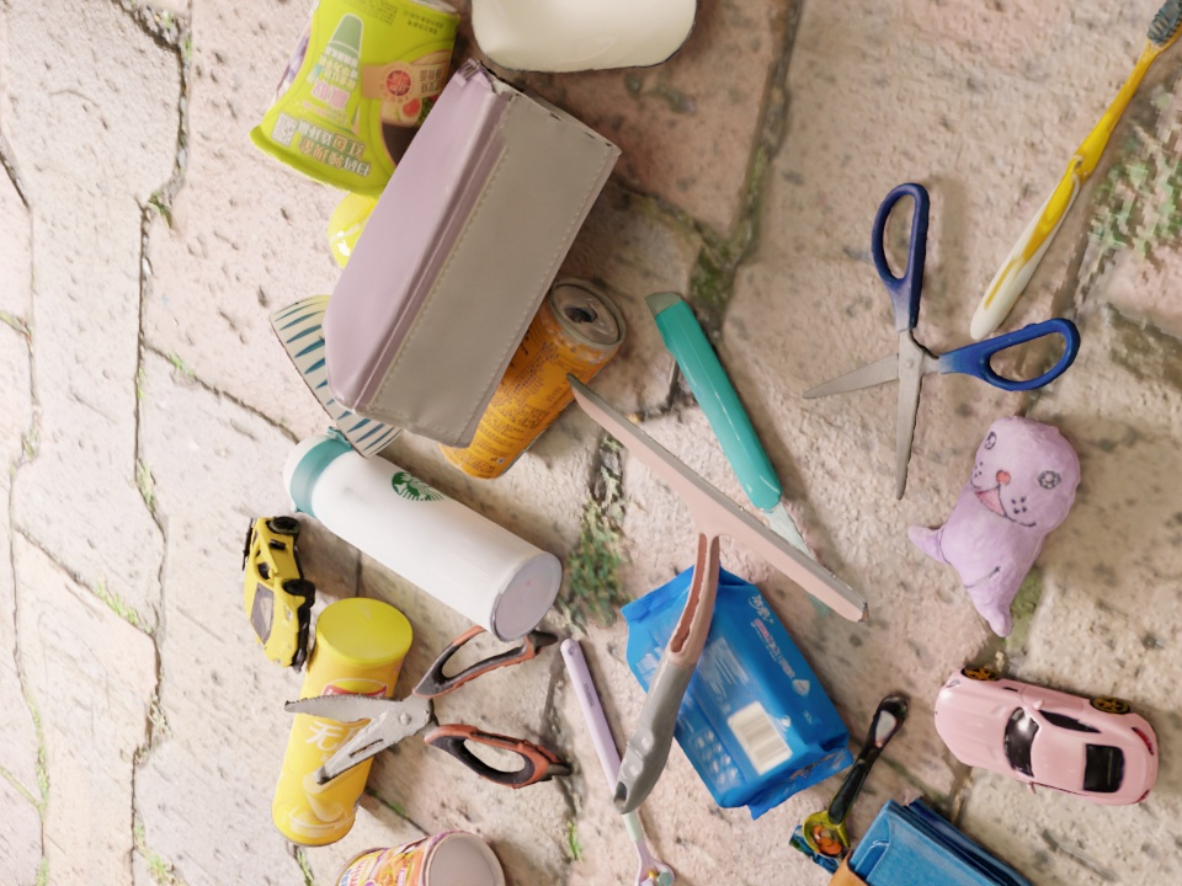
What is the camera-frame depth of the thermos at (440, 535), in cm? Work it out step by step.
Opposite edges: (288, 457), (552, 607)
Real size across the view ≈ 21.7 cm
Apparent size = √((552 − 288)² + (607 − 457)²) = 304 px
Focal length ≈ 1130 px
Distance = focal length × real size ÷ apparent size = 1130 × 21.7 ÷ 304 = 80.7 cm
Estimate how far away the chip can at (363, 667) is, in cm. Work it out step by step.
Opposite edges: (375, 599), (304, 846)
Real size across the view ≈ 20.5 cm
Apparent size = √((375 − 304)² + (846 − 599)²) = 257 px
Distance = focal length × real size ÷ apparent size = 1130 × 20.5 ÷ 257 = 90.1 cm
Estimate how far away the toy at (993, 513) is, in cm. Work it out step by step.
Opposite edges: (1071, 444), (962, 584)
Real size across the view ≈ 9.2 cm
Apparent size = √((1071 − 962)² + (584 − 444)²) = 177 px
Distance = focal length × real size ÷ apparent size = 1130 × 9.2 ÷ 177 = 58.7 cm
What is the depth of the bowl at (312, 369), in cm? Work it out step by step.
Opposite edges: (295, 302), (375, 454)
Real size across the view ≈ 11.9 cm
Apparent size = √((375 − 295)² + (454 − 302)²) = 172 px
Distance = focal length × real size ÷ apparent size = 1130 × 11.9 ÷ 172 = 78.2 cm
